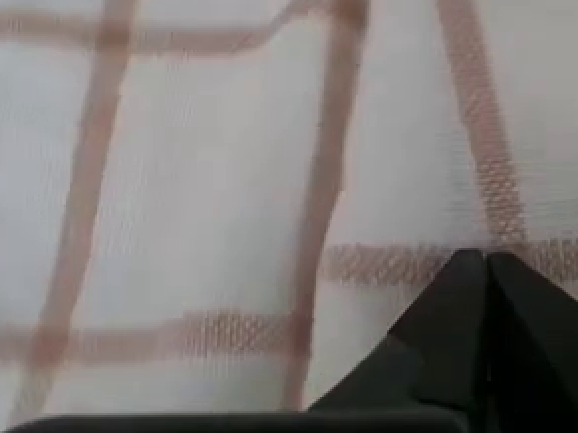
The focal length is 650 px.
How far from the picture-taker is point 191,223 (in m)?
0.142

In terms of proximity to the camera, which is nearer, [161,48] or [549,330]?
[549,330]

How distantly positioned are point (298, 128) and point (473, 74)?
40mm

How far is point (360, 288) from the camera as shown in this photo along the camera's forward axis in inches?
4.40

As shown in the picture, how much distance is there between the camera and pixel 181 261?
5.54 inches

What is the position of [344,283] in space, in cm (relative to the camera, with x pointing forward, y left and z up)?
(11.3, -1.0, -1.1)

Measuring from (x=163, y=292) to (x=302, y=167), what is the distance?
0.125 feet

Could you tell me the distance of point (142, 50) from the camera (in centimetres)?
15.5

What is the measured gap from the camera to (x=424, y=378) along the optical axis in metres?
0.065

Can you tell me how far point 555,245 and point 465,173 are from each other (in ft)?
0.064

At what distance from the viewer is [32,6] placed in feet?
0.523

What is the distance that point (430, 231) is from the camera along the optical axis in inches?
4.30

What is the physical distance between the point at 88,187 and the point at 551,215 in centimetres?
9.9

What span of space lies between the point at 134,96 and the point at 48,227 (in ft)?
0.110

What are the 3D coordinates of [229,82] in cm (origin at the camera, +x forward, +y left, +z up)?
(14.8, 1.3, 3.0)

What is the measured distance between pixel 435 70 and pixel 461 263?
0.038 metres

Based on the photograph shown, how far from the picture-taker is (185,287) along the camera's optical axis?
0.139 metres

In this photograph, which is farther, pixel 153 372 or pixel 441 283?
pixel 153 372

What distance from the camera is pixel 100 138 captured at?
0.502ft

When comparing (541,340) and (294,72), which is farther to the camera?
(294,72)

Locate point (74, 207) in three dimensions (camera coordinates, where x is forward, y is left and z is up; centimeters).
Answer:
(15.0, 4.5, 0.2)
